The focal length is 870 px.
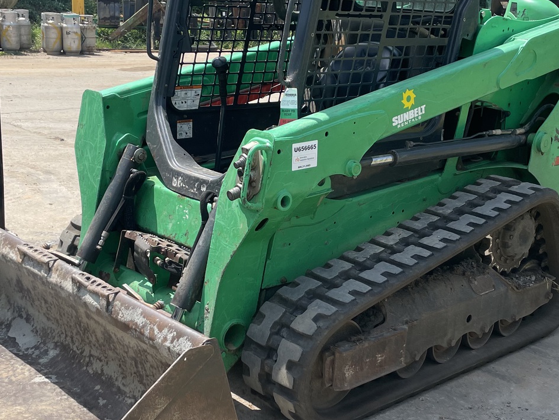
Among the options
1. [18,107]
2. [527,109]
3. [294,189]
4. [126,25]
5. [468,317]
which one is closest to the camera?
[294,189]

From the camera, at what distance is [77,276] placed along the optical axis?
12.1ft

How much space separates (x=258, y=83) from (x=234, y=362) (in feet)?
6.24

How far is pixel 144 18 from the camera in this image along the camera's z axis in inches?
875

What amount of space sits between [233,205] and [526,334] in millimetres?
2055

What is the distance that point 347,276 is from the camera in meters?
3.95

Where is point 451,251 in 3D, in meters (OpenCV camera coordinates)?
(0.82, 0.20, 4.15)

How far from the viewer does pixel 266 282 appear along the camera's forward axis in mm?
3918

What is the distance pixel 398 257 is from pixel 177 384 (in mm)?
1473

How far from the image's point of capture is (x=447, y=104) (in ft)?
14.2

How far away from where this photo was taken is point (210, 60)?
16.3 ft

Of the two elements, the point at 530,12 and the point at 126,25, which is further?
the point at 126,25

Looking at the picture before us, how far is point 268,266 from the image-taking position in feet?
12.8

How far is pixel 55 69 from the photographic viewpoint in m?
16.3

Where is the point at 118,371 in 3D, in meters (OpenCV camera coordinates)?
(-0.67, 0.67, 3.69)

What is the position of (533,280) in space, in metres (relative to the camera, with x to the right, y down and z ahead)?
(1.41, 0.39, 4.86)

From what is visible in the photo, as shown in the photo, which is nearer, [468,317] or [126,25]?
[468,317]

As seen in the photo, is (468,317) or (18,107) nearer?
(468,317)

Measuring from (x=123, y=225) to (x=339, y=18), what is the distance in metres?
1.56

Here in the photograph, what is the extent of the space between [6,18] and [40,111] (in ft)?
27.3

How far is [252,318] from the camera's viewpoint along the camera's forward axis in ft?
12.8

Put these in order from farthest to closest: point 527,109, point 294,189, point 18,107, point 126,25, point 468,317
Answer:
1. point 126,25
2. point 18,107
3. point 527,109
4. point 468,317
5. point 294,189

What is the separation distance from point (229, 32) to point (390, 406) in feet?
7.34
